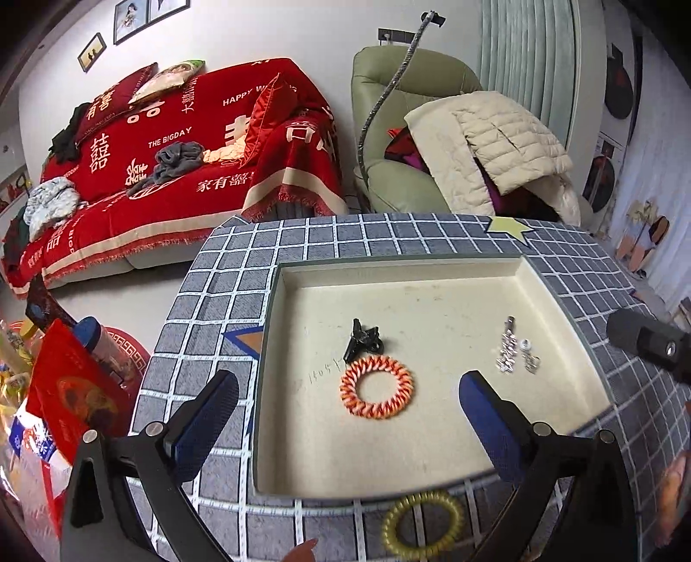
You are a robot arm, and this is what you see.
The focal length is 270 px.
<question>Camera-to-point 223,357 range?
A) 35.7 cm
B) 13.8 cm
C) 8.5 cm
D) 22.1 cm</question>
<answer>D</answer>
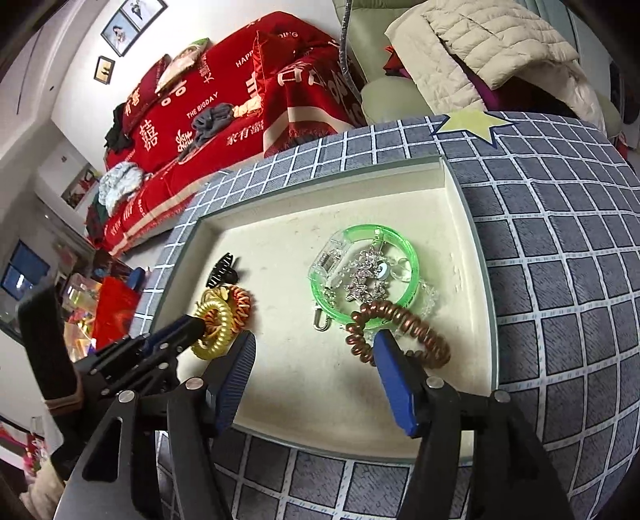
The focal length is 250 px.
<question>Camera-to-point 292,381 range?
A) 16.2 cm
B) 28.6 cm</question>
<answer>A</answer>
